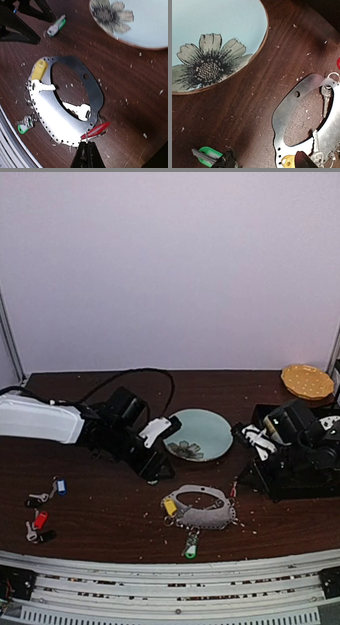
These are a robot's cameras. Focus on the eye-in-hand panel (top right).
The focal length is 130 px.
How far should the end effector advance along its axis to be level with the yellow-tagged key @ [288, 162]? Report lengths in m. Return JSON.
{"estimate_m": 0.028}
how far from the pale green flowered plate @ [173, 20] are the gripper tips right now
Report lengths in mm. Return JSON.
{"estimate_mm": 199}
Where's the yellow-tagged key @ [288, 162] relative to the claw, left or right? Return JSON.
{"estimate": "right"}
